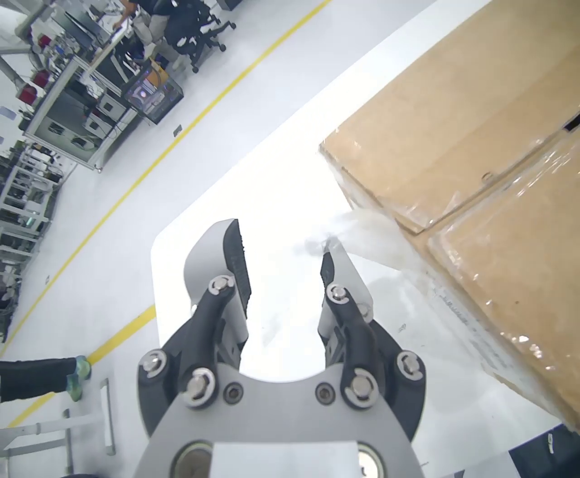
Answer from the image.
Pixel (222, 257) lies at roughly 10.2 cm from the camera.
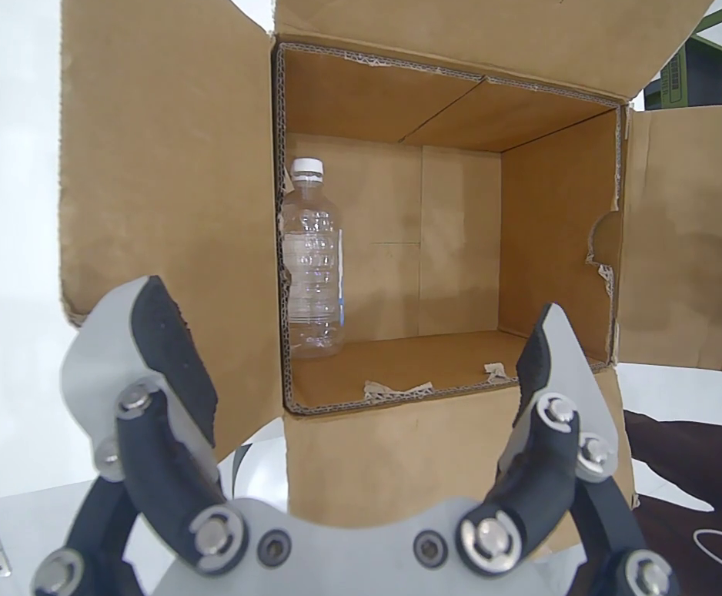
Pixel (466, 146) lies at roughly 42.5 cm from the camera.
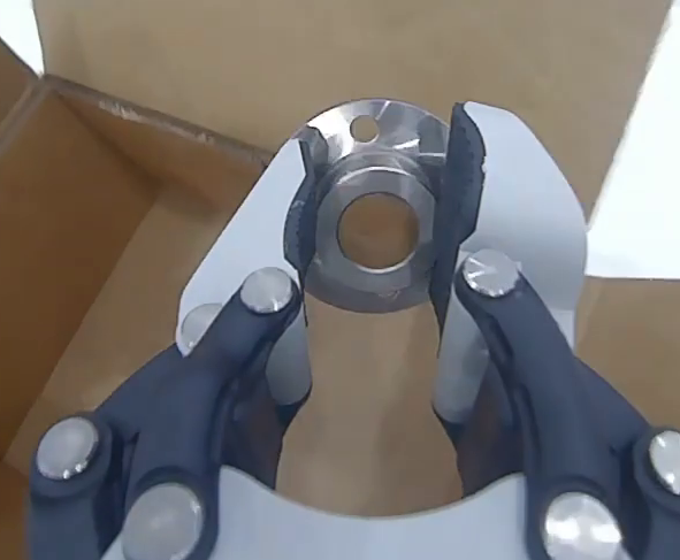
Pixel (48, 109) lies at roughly 32.4 cm from the camera.
